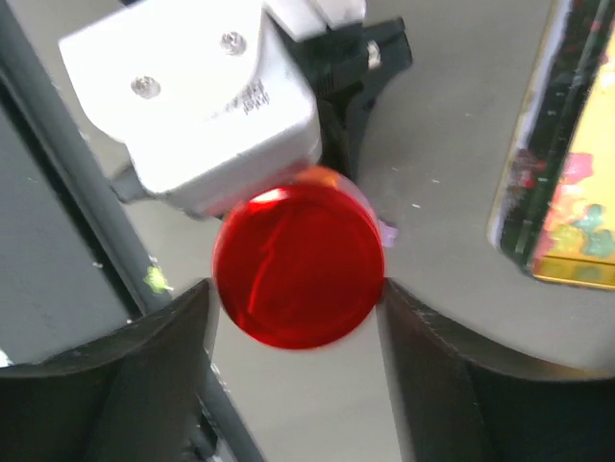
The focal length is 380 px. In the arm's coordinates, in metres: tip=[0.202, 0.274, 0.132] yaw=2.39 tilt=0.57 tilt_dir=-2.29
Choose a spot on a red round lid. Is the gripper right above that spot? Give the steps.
Red round lid: at (298, 269)
Where the gripper would land: (298, 285)
Error right in the picture: about 0.000 m
Error up in the picture: about 0.013 m
Picture right, in the arm's axes = (cos(yaw), sin(yaw)) = (cos(2.39), sin(2.39)) = (-0.731, 0.683)
Picture up, in the arm's axes = (-sin(yaw), cos(yaw)) = (-0.683, -0.731)
Move = error right * picture right + error up * picture up = 0.000 * (-0.731, 0.683) + 0.013 * (-0.683, -0.731) = (-0.009, -0.010) m
Goal = tip + move = (0.202, 0.274) + (-0.009, -0.010) = (0.193, 0.264) m
Length of the move = sqrt((-0.009)^2 + (-0.010)^2) = 0.013 m
Lined up (within 0.02 m)? 0.013 < 0.02, so yes
